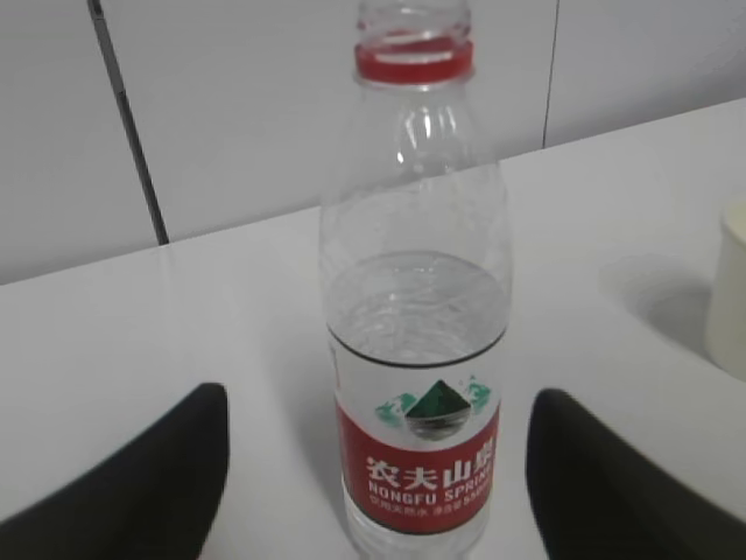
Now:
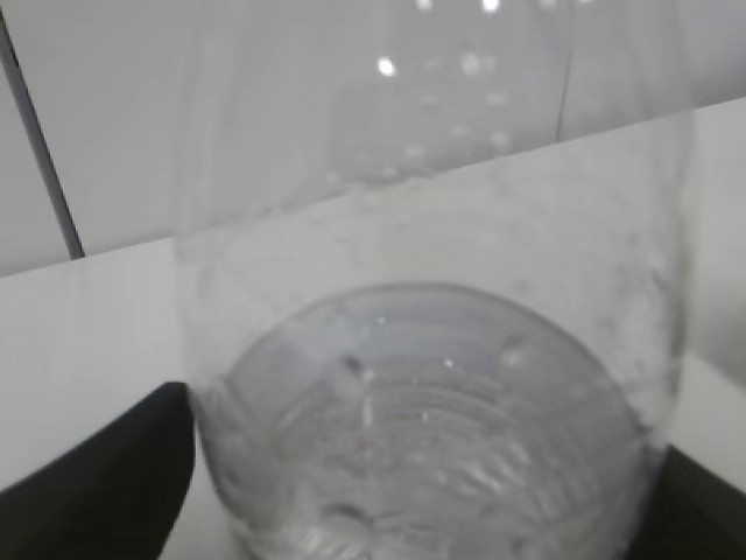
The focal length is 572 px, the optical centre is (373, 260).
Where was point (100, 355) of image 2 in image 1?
[196, 313]
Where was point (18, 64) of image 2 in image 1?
[127, 102]
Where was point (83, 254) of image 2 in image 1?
[167, 241]
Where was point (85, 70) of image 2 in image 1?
[175, 105]
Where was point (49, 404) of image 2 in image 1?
[166, 345]
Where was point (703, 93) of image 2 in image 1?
[671, 102]
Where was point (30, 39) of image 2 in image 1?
[138, 84]
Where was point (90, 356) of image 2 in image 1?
[188, 314]
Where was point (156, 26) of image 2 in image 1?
[226, 70]
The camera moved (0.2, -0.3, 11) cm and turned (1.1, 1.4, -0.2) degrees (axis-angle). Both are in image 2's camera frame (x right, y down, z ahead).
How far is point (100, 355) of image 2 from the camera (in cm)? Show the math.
Match in image 1: (196, 313)
Lens distortion: small
Without the rotation = (196, 313) rotated by (-1.1, -1.4, 0.2) degrees = (180, 324)
Shift in x = 180 − 100 = 80 px
Pixels from centre = 180 − 373 = -193 px
Depth = (focal length × move right − pixels from centre × move ahead) / shift = (572 × 0.2 − (-193) × 11) / 80 = (114.4 − (-2123)) / 80 = 2237.4 / 80 = 28.0 cm
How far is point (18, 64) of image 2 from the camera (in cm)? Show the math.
Match in image 1: (127, 102)
Lens distortion: small
Without the rotation = (127, 102) rotated by (-1.1, -1.4, 0.2) degrees = (112, 111)
Shift in x = 112 − 18 = 94 px
Pixels from centre = 112 − 373 = -261 px
Depth = (focal length × move right − pixels from centre × move ahead) / shift = (572 × 0.2 − (-261) × 11) / 94 = (114.4 − (-2871)) / 94 = 2985.4 / 94 = 31.8 cm
